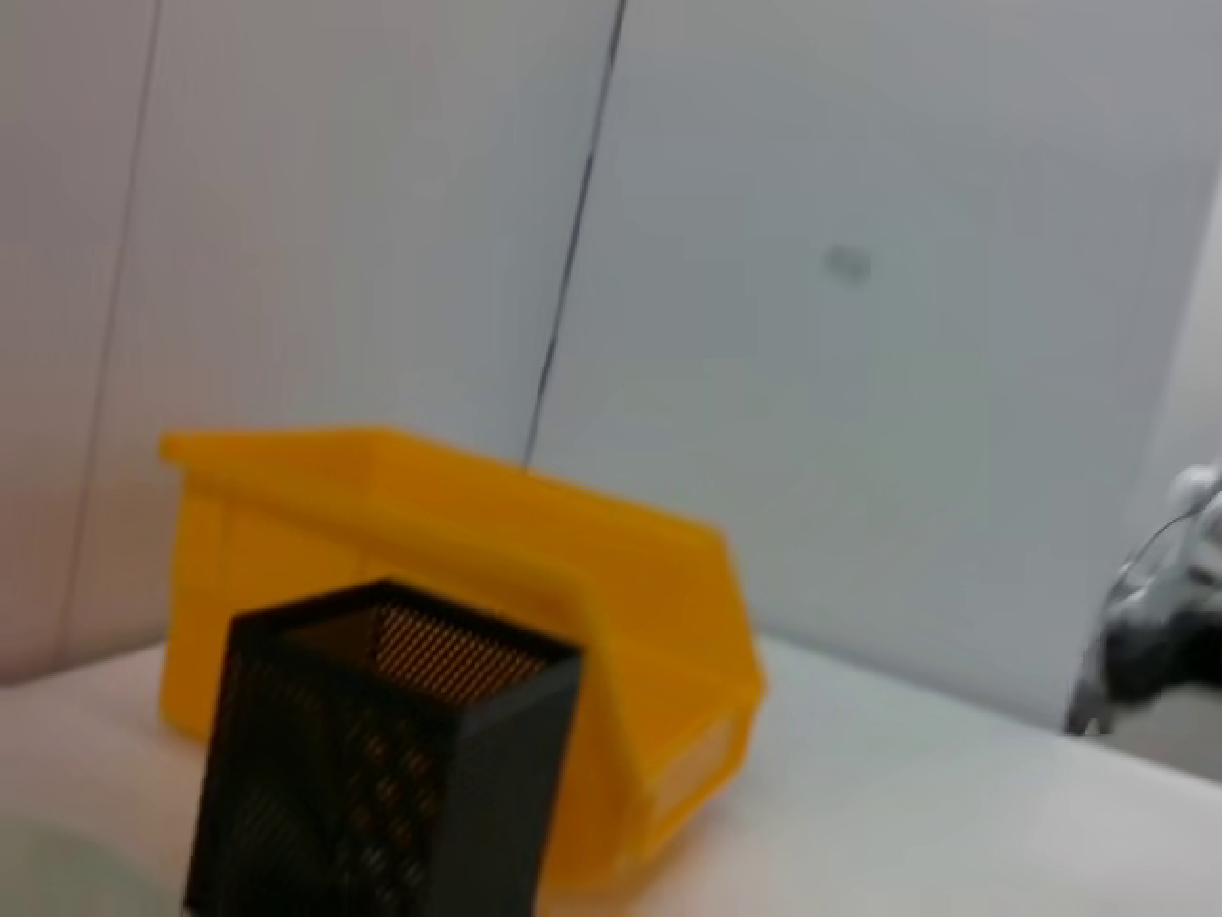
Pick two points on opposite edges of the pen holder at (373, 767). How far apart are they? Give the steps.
True size ~ 9.4 cm
Opposite edges: (210, 735), (557, 793)
Size in the image = sqrt((557 - 210)**2 + (793 - 735)**2) = 352 px
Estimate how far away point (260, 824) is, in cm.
29.1
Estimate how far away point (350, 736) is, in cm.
27.7
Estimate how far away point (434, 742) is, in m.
0.27
